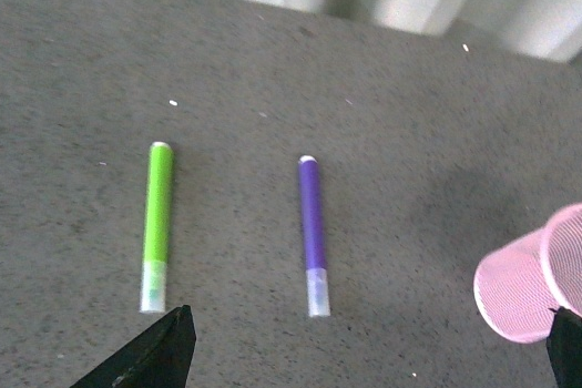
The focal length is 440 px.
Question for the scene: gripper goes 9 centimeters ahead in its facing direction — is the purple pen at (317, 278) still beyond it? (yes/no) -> yes
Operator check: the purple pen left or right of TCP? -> left
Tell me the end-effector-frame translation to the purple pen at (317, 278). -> 1.6 centimeters left, 13.2 centimeters down and 20.1 centimeters forward
